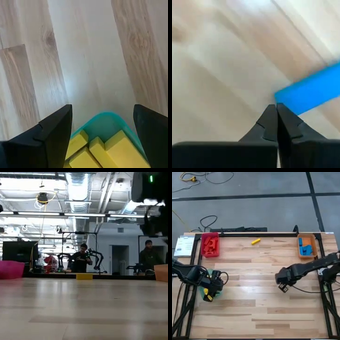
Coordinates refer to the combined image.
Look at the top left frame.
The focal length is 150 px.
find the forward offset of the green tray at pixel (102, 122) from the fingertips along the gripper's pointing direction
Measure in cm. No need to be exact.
8 cm in the pointing direction.
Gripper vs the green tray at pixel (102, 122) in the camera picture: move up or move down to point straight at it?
Nudge it down.
